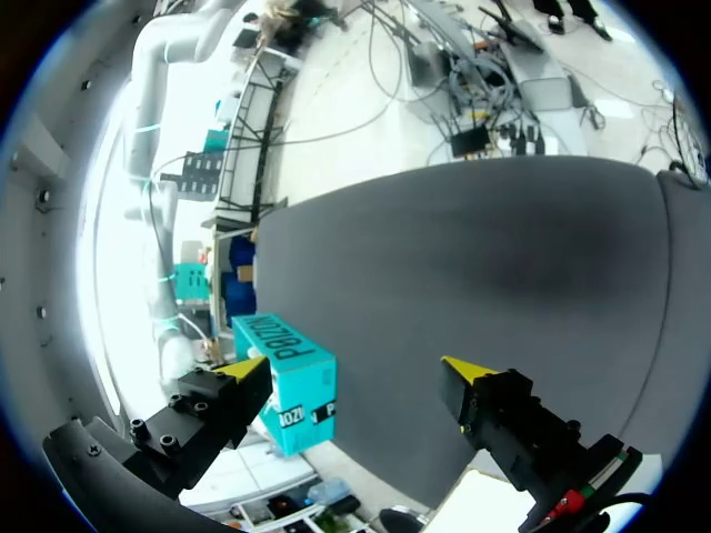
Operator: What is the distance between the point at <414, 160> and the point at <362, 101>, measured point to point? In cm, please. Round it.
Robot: 87cm
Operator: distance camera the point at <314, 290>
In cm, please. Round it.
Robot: 60cm
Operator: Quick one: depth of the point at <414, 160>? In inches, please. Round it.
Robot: 48in
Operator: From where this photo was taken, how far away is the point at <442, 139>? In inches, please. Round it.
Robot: 41in
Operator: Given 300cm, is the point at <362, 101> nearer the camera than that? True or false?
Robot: true
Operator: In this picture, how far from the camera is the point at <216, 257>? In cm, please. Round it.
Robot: 224cm
